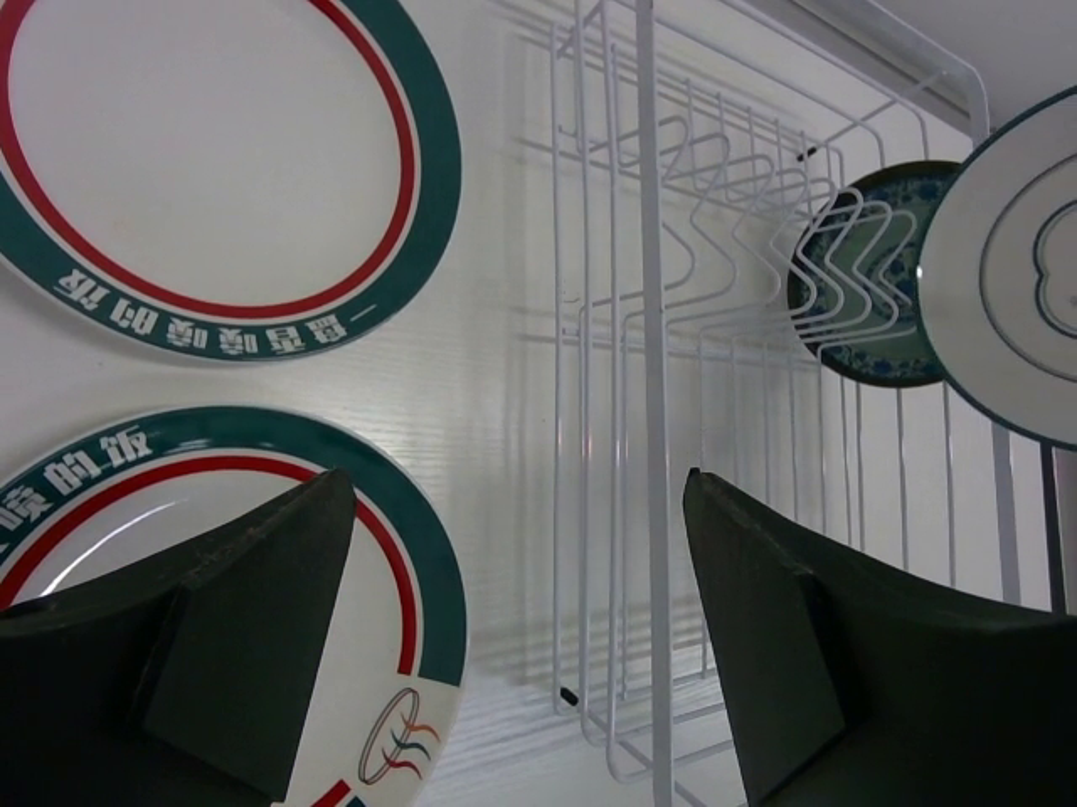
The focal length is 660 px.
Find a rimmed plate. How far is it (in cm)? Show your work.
Location: (892, 357)
Opposite edges: (860, 381), (877, 172)
Apparent span = √((877 − 860)² + (381 − 172)²) = 210 px
True span ≈ 14.2 cm
Depth = focal length × true span / apparent span = 660 × 14.2 / 210 = 44.6 cm
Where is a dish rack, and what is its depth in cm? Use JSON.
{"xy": [697, 152], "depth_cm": 44.2}
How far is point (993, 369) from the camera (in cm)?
36.9
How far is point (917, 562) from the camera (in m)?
0.56
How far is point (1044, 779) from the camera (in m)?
0.05
